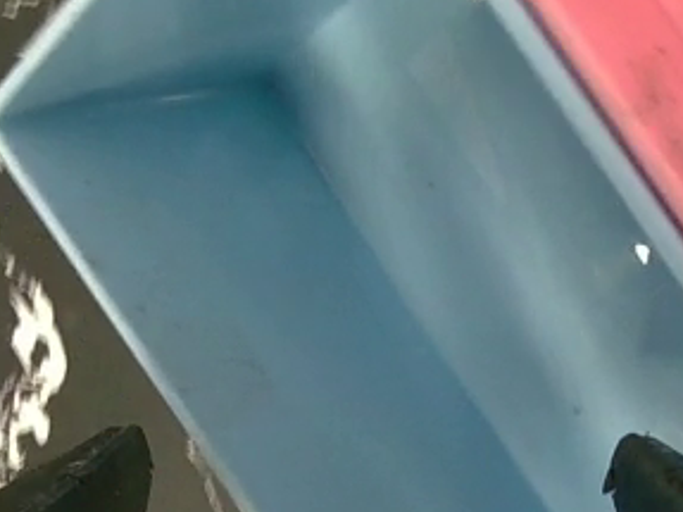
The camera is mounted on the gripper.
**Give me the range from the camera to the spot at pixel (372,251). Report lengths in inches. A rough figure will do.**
Approx. 8 in

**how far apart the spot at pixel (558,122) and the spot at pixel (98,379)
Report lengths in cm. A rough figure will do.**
Approx. 13 cm

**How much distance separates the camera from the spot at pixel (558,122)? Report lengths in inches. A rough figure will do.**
Approx. 7 in

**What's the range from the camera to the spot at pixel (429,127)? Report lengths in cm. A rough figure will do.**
Approx. 18 cm

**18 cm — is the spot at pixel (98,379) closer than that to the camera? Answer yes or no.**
No

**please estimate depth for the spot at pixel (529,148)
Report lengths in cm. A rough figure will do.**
Approx. 17 cm

